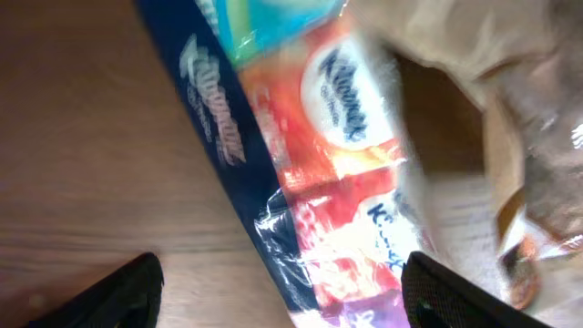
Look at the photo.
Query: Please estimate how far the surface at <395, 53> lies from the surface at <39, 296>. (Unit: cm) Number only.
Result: 27.8
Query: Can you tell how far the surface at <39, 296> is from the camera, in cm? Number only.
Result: 20.1
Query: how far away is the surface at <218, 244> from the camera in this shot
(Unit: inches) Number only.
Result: 7.4
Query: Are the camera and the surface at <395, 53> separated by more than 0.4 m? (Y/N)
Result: N
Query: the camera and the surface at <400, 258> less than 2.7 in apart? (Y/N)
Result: N
